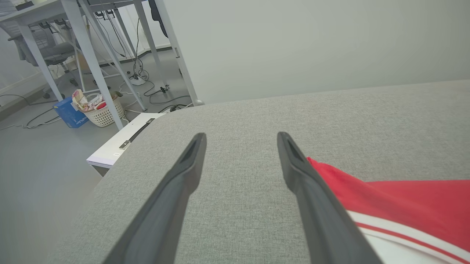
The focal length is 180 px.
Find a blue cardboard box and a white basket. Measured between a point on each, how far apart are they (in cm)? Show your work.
Blue cardboard box: at (74, 117), depth ≈ 140.3 cm
White basket: at (100, 116), depth ≈ 130.7 cm
Difference across the image ≈ 29.9 cm
Depth difference = 140.3 - 130.7 = 9.6 cm
Total distance = √(difference across the image² + depth difference²) = √(29.9² + 9.6²) = 31.4 cm
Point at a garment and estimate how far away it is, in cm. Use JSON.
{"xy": [412, 212], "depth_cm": 16.1}
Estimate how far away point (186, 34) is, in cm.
59.5
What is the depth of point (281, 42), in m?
0.547
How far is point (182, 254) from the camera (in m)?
0.196
